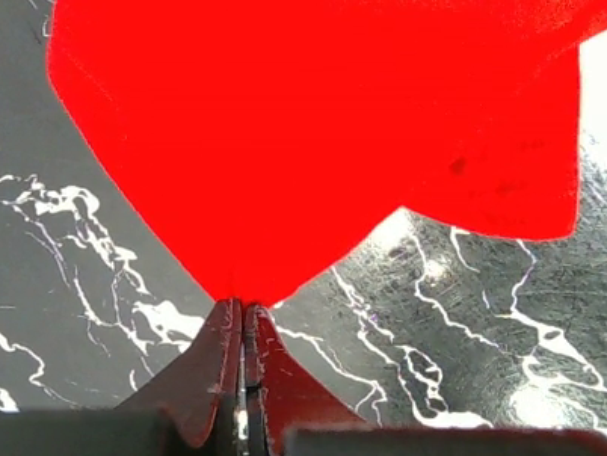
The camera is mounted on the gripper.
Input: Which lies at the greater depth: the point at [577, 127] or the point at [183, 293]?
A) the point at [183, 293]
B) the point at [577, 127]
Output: A
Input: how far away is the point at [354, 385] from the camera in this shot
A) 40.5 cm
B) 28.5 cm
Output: B
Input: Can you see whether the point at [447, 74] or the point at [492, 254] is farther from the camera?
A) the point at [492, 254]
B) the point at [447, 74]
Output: A
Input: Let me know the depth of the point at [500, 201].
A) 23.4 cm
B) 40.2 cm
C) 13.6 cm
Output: A
